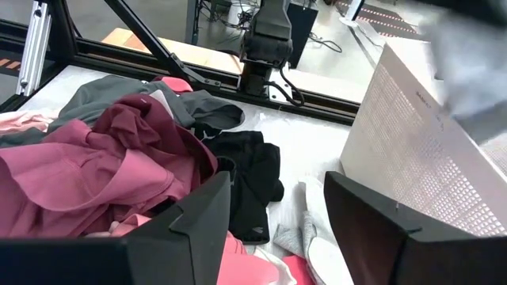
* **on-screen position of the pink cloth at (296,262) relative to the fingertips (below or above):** Below
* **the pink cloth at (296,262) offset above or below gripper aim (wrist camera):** Down by 187mm
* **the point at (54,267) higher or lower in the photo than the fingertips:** Lower
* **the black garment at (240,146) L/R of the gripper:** Left
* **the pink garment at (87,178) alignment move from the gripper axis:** Left by 162mm, down by 58mm
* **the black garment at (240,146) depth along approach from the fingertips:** 255mm
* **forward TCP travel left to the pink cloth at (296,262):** 140mm
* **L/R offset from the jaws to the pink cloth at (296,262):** Right by 41mm
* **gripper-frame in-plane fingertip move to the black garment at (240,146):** Left by 30mm, down by 84mm
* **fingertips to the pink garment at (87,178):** 205mm
